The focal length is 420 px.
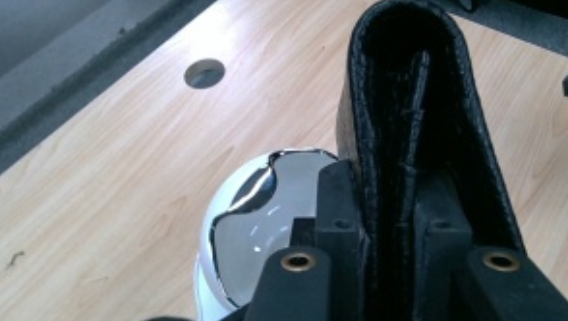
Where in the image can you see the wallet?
(416, 115)

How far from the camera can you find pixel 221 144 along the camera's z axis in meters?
0.456

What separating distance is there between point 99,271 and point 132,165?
0.371 ft

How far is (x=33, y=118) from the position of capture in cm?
132.0

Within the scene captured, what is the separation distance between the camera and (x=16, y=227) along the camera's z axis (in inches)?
17.14

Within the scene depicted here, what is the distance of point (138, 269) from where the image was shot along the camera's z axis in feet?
1.284

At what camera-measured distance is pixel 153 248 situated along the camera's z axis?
0.401 meters

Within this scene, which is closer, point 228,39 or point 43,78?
point 228,39

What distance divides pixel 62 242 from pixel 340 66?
1.121 ft

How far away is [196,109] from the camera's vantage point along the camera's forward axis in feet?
1.603

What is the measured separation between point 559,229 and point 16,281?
19.42 inches

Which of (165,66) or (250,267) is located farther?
(165,66)

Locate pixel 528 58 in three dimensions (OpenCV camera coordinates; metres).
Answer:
(0.286, -0.119, 0.463)

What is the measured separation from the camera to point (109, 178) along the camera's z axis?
45.2 cm

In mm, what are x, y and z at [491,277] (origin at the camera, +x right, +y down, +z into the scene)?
(33, 19, 63)

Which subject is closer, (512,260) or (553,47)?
(512,260)

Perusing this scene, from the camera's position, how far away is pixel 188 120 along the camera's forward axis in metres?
0.481

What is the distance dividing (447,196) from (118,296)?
36.2 centimetres
